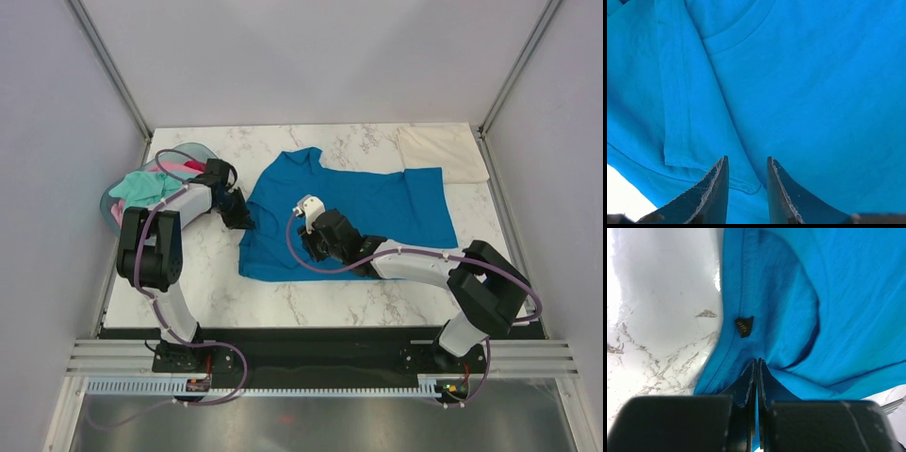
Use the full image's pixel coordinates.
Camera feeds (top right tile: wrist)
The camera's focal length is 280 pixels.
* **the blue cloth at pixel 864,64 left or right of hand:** Right
